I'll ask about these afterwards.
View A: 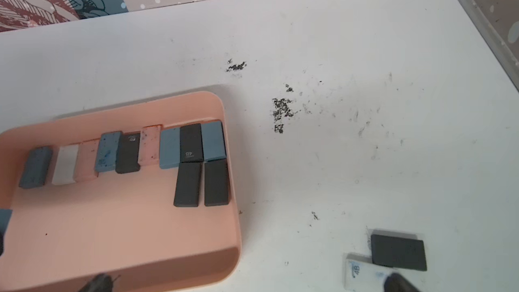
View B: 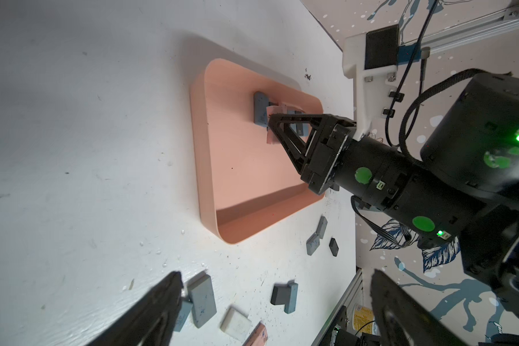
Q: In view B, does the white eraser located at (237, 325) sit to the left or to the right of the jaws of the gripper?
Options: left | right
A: left
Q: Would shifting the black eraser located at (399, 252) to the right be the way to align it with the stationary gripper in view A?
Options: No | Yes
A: No
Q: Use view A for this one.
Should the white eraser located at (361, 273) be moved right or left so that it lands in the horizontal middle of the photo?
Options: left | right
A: left
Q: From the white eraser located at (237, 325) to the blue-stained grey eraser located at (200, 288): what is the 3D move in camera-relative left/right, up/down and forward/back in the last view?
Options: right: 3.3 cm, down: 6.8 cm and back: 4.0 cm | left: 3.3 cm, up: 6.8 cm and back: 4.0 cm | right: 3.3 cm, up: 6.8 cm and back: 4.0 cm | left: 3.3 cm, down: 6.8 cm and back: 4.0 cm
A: left: 3.3 cm, up: 6.8 cm and back: 4.0 cm
